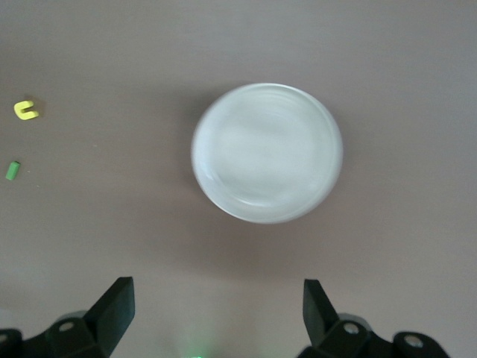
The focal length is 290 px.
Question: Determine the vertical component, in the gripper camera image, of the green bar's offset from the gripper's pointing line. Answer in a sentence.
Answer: In the eye-in-hand camera, the up/down gap between the gripper's aim and the green bar is 5 cm up.

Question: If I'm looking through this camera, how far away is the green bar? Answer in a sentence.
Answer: The photo places the green bar at a depth of 43 cm.

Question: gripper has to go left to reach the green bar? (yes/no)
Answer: yes

